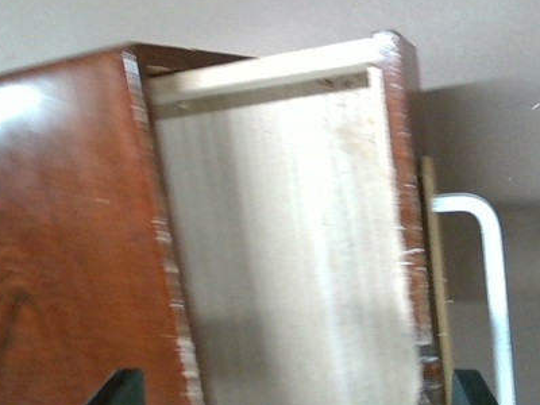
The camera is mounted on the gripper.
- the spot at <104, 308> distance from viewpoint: 27.9 cm.
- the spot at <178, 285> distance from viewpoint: 26.0 cm.
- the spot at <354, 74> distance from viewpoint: 24.3 cm.
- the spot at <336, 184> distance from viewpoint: 26.3 cm.
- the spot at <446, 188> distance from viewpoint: 39.4 cm.
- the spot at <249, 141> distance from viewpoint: 27.3 cm.
